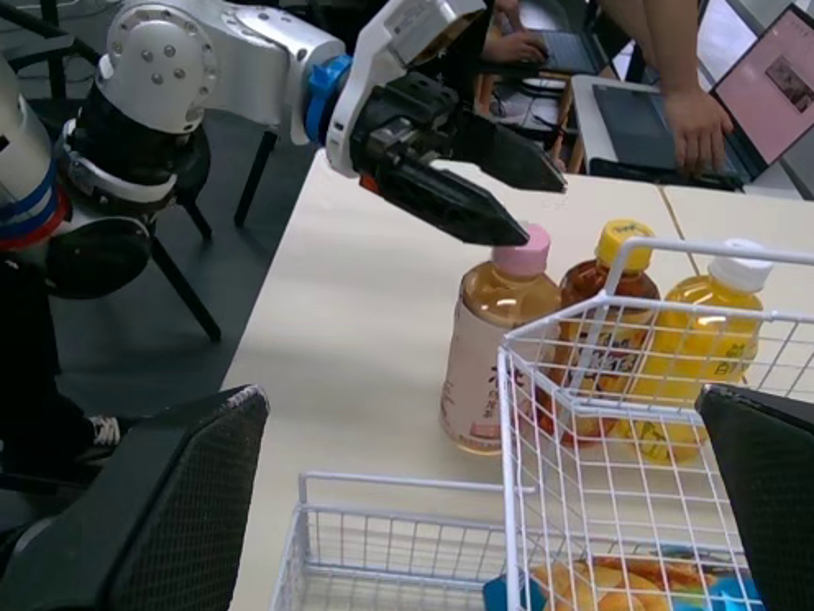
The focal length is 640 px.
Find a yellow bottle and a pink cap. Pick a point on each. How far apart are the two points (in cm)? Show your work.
Yellow bottle: at (696, 349), depth: about 38.0 cm
Pink cap: at (522, 260), depth: about 34.7 cm
Difference in the image plane: about 11.8 cm
Depth difference = 38.0 - 34.7 = 3.3 cm
Straight-line distance = sqrt(difference in the image plane^2 + depth difference^2) = sqrt(11.8^2 + 3.3^2) = 12.3 cm
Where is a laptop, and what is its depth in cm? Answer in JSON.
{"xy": [795, 74], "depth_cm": 115.2}
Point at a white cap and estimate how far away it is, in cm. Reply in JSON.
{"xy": [740, 275], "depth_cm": 36.6}
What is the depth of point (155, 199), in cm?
40.0
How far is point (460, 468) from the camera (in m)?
0.425
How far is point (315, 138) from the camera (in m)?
0.358
